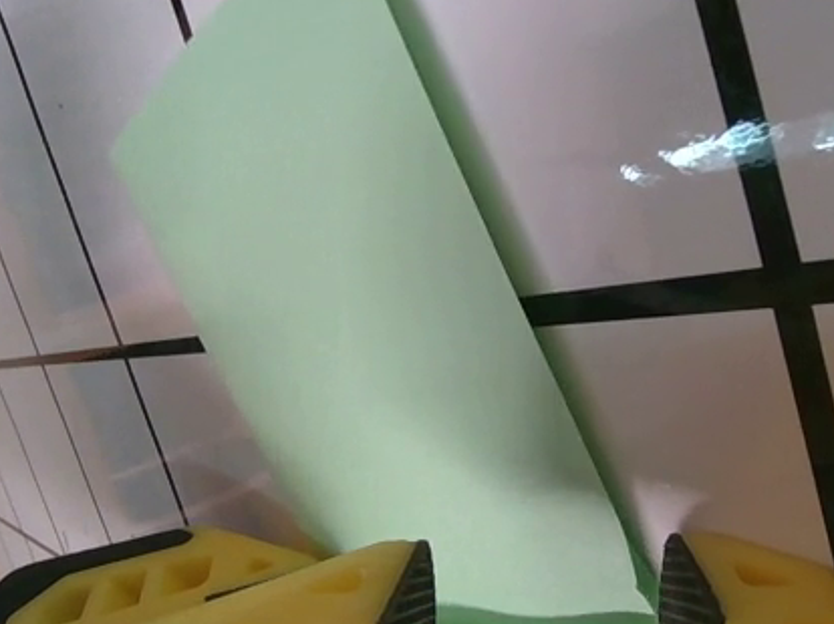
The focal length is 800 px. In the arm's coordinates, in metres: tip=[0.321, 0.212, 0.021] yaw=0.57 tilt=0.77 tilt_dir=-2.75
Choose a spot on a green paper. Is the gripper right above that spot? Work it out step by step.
Green paper: at (289, 170)
Spot straight below the gripper: (609, 534)
Error right in the image ≈ -0.064 m
Error up in the image ≈ 0.039 m
Image right, in the arm's axes = (cos(yaw), sin(yaw)) = (cos(0.57), sin(0.57)) = (0.842, 0.540)
Image up, in the arm's axes = (-sin(yaw), cos(yaw)) = (-0.540, 0.842)
Move = error right * image right + error up * image up = -0.064 * (0.842, 0.540) + 0.039 * (-0.540, 0.842) = (-0.075, -0.002) m
Target = tip + move = (0.321, 0.212) + (-0.075, -0.002) = (0.246, 0.210) m
Length of the move = sqrt((-0.075)^2 + (-0.002)^2) = 0.075 m
Lined up (within 0.02 m)? 0.075 >= 0.02, so no
